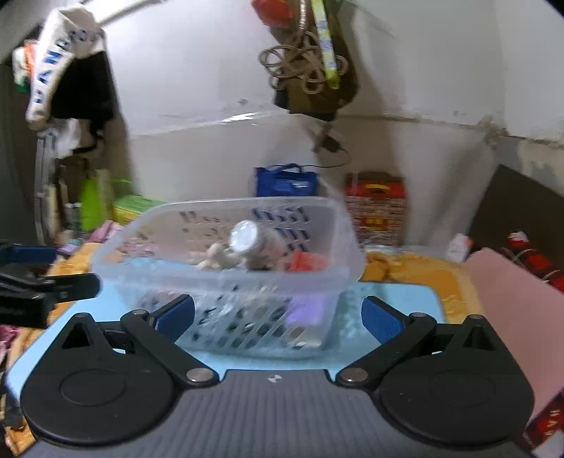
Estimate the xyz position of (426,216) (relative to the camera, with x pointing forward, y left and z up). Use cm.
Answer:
(108.6, -68.4, 9.2)

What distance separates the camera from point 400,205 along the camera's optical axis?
40.75 inches

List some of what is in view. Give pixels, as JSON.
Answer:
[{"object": "pink cushion", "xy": [521, 299]}]

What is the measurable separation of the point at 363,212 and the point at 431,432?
1.106m

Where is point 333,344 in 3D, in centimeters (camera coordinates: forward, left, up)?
(28.6, -6.4, -12.6)

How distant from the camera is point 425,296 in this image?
33.7cm

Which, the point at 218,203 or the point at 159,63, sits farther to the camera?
the point at 159,63

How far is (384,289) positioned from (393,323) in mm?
293

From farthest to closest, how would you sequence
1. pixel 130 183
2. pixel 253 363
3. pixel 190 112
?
pixel 130 183, pixel 190 112, pixel 253 363

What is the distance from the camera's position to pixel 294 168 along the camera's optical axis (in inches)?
41.95

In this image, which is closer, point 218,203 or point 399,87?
point 218,203

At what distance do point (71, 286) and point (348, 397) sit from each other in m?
0.180

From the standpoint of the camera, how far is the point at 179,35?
858 millimetres

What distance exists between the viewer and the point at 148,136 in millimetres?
1093

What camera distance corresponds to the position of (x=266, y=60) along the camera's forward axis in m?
0.755

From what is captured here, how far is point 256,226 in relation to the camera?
0.303 m

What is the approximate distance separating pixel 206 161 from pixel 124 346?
1.139 m

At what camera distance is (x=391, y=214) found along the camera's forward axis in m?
1.066
